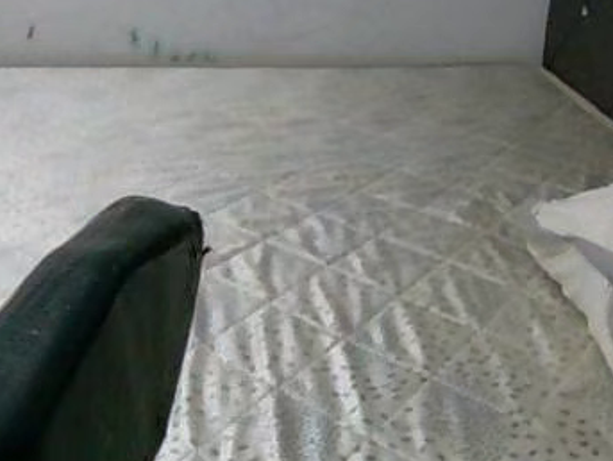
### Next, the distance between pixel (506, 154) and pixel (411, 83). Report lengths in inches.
approximately 13.2 inches

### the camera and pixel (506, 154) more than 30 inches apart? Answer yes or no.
yes

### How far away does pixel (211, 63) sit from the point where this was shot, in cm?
approximately 143.0 centimetres

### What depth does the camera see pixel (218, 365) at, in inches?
approximately 26.9 inches

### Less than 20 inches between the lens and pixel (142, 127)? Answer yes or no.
no

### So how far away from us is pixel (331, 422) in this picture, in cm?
approximately 62.2 centimetres

